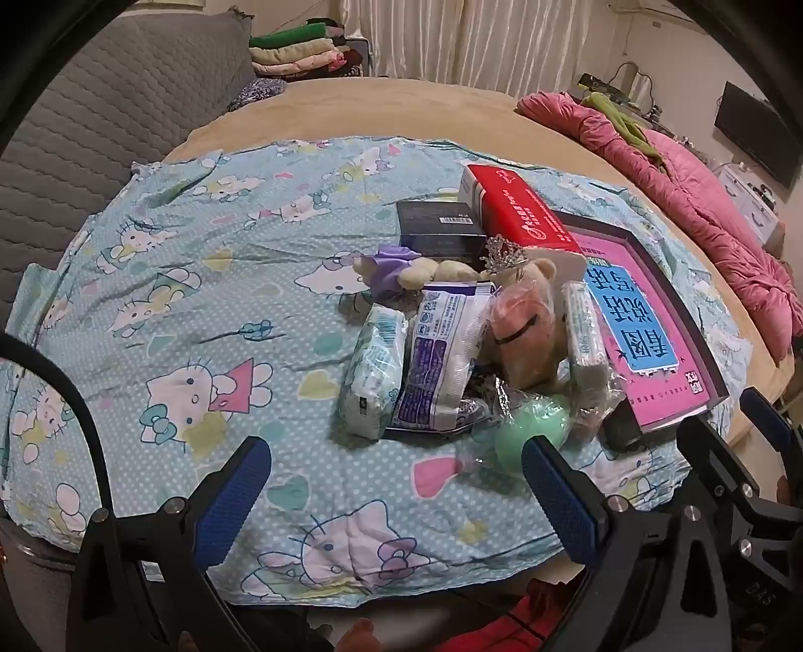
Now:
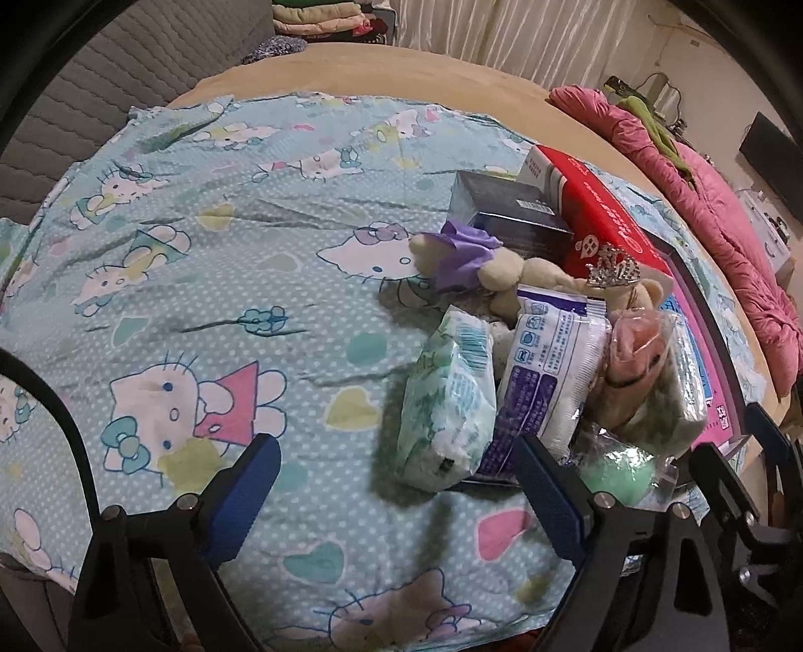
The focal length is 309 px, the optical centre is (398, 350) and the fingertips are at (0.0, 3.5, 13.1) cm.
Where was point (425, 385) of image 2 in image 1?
[355, 357]
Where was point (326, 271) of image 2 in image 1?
[300, 293]
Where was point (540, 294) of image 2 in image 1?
[440, 286]
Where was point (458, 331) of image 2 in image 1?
[377, 319]
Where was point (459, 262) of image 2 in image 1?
[384, 273]
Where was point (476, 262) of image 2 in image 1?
[396, 271]
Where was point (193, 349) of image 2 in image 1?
[208, 354]
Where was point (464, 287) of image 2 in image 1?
[395, 291]
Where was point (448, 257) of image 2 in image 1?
[376, 271]
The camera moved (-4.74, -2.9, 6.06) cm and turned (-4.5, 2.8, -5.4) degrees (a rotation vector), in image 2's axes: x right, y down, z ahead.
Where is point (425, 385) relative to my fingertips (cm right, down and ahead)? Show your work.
Same point in image 1: (355, 357)
Lens distortion: small
Corrected for the turn = (355, 357) rotated by (4.5, -2.8, 5.4) degrees = (340, 328)
Parallax in x = 340 - 425 = -85 px
Pixels from centre = 340 - 398 = -58 px
Depth = (focal length · move right - pixels from centre · move ahead) / parallax = (309 · (-4.74) - (-58) · 6.06) / (-85) = (-1464.66 - (-351.48)) / (-85) = -1113.18 / (-85) = 13.1 cm
Right of the camera = (x - centre x) · depth / focal length = (425 - 398) · 13.1 / 309 = 1.1 cm
Down from the camera = (y - centre y) · depth / focal length = (385 - 350) · 13.1 / 309 = 1.5 cm
From the fingertips = (right, down, depth) - fingertips = (1.1, 1.5, 13.1) - (0.0, 3.5, 13.1) = (1.1, -2.0, 0.0) cm
Is that point where the fingertips would close? no
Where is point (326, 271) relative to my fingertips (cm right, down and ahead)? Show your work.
Same point in image 1: (300, 293)
Lens distortion: too large to triangulate
Depth by eye ≈ 20.0 cm
Right of the camera ≈ -4.8 cm
Down from the camera ≈ -5.4 cm
From the fingertips = (right, down, depth) - fingertips = (-4.8, -5.4, 20.0) - (0.0, 3.5, 13.1) = (-4.8, -8.9, 6.9) cm
Is that point where the fingertips would close? no
